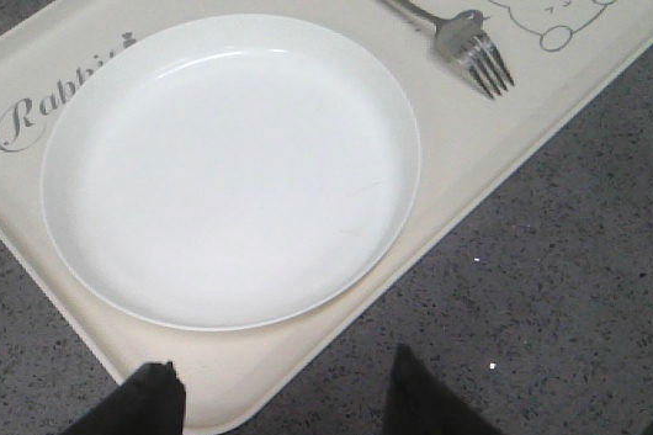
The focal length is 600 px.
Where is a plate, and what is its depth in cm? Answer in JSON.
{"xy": [232, 166], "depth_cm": 31.1}
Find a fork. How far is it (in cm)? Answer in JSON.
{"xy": [462, 42], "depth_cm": 32.9}
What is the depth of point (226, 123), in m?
0.323
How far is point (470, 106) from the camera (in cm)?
31.8
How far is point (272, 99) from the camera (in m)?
0.328
